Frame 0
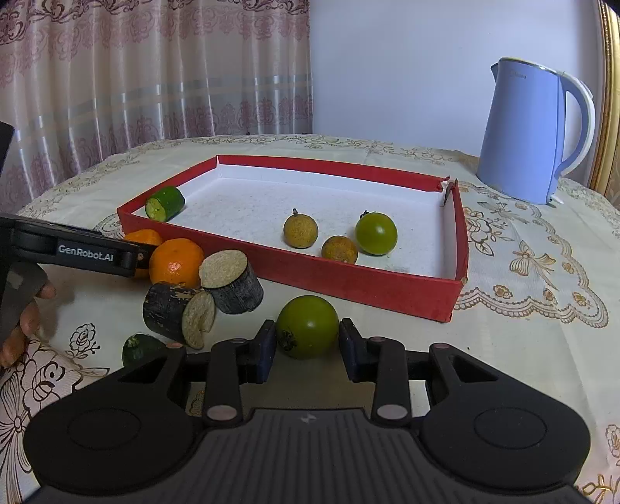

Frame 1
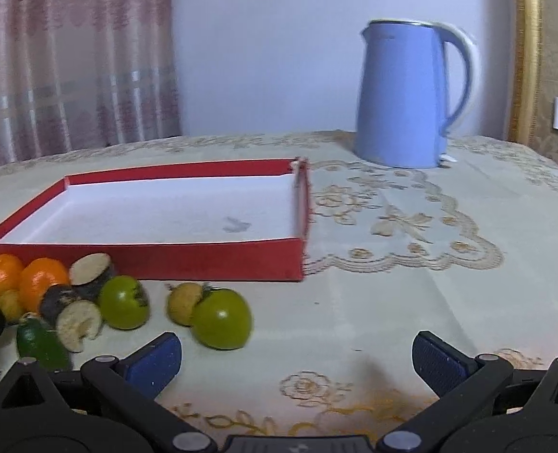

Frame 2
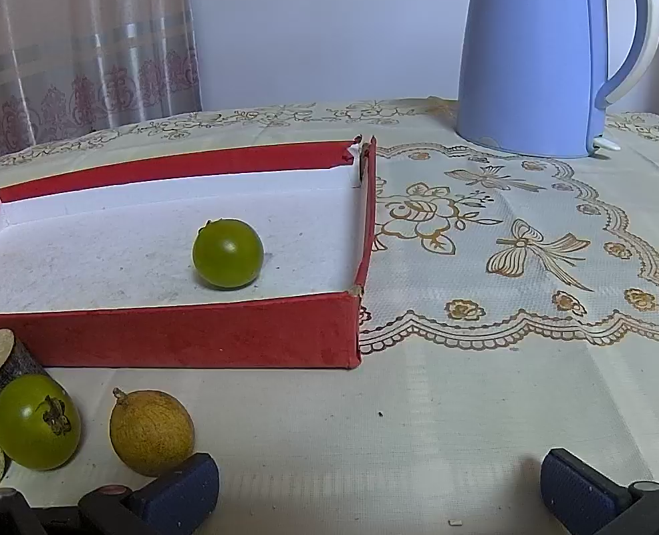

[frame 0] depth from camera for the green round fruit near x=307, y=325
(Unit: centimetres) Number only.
12.7
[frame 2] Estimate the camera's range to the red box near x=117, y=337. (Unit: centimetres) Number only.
18.9
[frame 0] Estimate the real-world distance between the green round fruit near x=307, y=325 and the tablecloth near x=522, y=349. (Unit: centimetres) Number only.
15.0
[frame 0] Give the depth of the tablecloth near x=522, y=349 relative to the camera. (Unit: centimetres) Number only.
14.9
